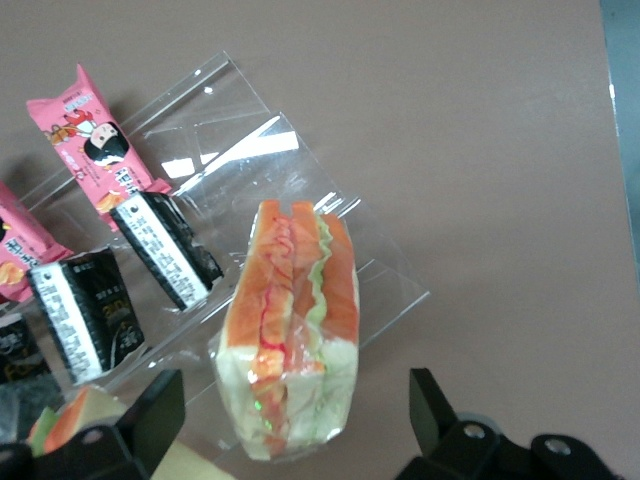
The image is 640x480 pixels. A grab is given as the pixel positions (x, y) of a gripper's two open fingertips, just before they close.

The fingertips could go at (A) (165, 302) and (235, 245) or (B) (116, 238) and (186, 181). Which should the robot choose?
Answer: B

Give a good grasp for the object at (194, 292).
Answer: [[145, 277], [198, 198]]

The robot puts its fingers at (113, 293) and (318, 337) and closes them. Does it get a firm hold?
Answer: No

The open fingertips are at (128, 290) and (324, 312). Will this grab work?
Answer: No

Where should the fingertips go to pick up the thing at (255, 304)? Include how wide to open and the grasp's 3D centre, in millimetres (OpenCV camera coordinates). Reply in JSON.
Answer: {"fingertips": [[190, 332], [380, 342]], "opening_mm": 75, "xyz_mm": [-14, 38, 152]}

